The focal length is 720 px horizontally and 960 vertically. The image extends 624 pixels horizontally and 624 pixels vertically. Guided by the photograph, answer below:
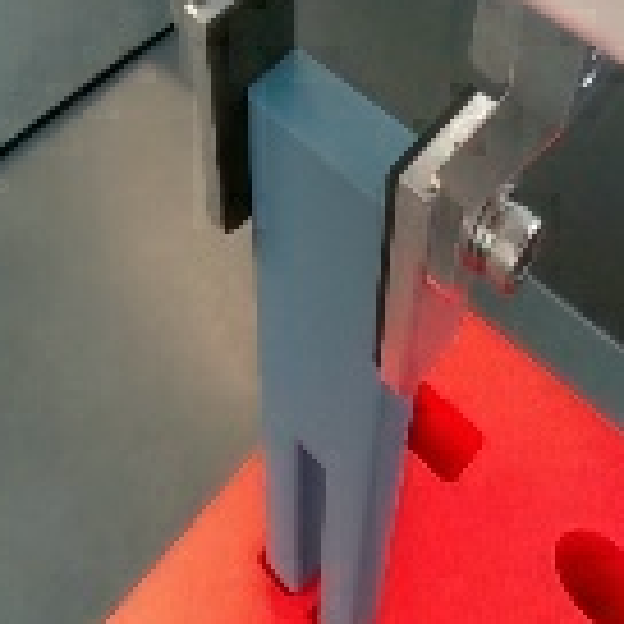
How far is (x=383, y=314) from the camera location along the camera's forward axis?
128 millimetres

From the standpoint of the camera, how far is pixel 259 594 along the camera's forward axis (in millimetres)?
249

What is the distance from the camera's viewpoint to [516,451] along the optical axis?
11.00 inches

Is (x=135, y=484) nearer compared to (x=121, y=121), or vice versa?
(x=135, y=484)

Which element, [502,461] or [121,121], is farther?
[121,121]

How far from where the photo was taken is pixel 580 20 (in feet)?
0.26

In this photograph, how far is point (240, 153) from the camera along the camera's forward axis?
14.5 centimetres

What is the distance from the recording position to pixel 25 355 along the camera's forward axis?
1.212ft

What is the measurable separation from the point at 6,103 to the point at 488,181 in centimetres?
41.7

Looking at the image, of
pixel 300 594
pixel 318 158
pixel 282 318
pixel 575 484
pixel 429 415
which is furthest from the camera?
pixel 429 415

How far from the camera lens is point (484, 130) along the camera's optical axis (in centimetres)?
11.4

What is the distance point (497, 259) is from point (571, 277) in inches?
11.53

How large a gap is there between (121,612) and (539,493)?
15.8 centimetres

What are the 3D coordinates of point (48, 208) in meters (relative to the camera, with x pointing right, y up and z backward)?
(-0.157, 0.046, -0.427)

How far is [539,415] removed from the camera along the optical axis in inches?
11.35

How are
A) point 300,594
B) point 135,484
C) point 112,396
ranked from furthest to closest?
1. point 112,396
2. point 135,484
3. point 300,594

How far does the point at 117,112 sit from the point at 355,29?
15.8cm

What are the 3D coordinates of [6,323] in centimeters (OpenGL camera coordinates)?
(-16.5, -0.5, -38.2)

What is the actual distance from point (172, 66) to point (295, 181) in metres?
0.39

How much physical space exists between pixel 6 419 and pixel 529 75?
31.0 centimetres

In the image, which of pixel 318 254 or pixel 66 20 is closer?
pixel 318 254

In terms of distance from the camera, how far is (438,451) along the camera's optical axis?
31.2 cm

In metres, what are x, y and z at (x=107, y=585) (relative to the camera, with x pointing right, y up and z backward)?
(-0.090, -0.090, -0.304)
